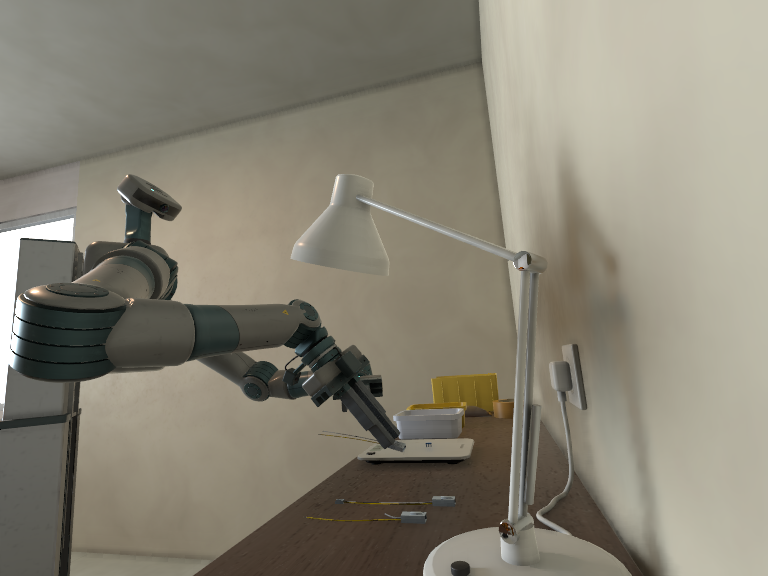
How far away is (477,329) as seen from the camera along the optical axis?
2.047 m

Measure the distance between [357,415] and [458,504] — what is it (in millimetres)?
224

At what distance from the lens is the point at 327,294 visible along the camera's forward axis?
7.527 ft

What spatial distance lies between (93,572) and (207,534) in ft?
1.981

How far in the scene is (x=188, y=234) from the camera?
261.8 cm

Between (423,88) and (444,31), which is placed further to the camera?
(423,88)

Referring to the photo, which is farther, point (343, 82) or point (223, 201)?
point (223, 201)

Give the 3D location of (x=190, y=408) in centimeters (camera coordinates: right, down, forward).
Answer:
(-114.6, 71.4, 241.5)

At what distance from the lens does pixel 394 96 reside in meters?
2.377

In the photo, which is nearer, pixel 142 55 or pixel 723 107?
pixel 723 107

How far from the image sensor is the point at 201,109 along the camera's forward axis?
2506mm

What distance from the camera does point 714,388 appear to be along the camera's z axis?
203 millimetres

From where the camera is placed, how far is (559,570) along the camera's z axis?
12.94 inches

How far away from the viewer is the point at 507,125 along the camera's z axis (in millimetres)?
1171

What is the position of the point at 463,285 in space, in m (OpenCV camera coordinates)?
(0.409, -0.013, 2.099)

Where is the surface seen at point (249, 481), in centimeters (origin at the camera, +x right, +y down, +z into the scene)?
(-74.0, 106.5, 224.4)

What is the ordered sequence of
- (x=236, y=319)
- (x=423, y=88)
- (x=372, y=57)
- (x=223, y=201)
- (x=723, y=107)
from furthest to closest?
(x=223, y=201) > (x=423, y=88) > (x=372, y=57) > (x=236, y=319) > (x=723, y=107)

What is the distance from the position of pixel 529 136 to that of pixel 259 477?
2.198 m

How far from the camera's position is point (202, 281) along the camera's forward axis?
253.2 centimetres

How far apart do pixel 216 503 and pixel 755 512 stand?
2611mm

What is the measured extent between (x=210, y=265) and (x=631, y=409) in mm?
2555

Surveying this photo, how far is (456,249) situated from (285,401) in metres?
1.251

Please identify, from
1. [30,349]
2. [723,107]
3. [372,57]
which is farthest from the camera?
[372,57]
